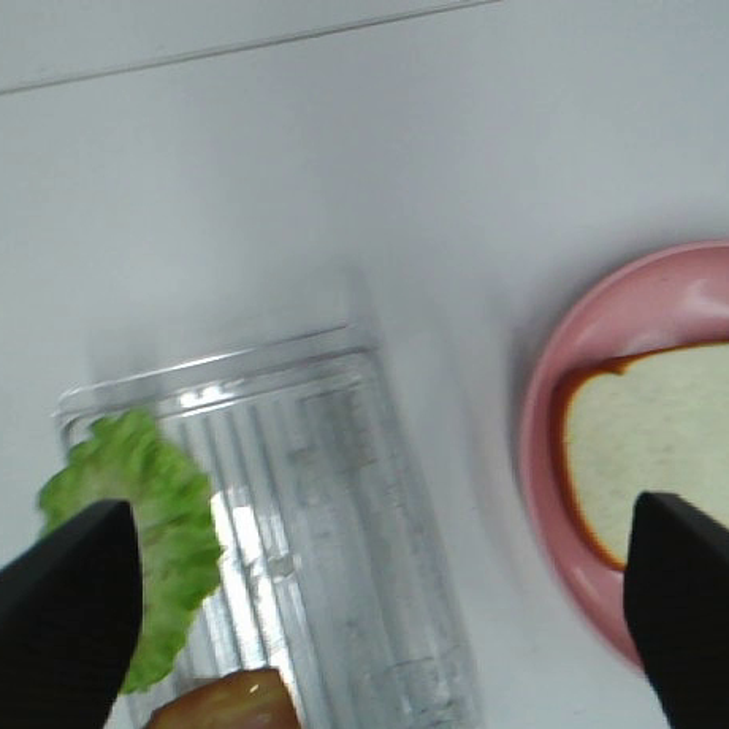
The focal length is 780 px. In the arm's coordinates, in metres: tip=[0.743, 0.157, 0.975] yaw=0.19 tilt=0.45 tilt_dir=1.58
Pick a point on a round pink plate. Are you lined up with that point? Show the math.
Round pink plate: pixel (669, 292)
Spot straight below the gripper: (324, 454)
Offset right in the image: about 0.164 m
Offset up in the image: about 0.078 m
Image right, in the arm's axes = (cos(yaw), sin(yaw)) = (cos(0.19), sin(0.19)) = (0.982, 0.189)
Image up, in the arm's axes = (-sin(yaw), cos(yaw)) = (-0.189, 0.982)
Move = offset right * image right + offset up * image up = 0.164 * (0.982, 0.189) + 0.078 * (-0.189, 0.982) = (0.146, 0.108) m
Target = tip + move = (0.743, 0.157) + (0.146, 0.108) = (0.889, 0.265) m
Length of the move = sqrt(0.146^2 + 0.108^2) = 0.182 m
Lined up (within 0.02 m)? 0.182 >= 0.02, so no
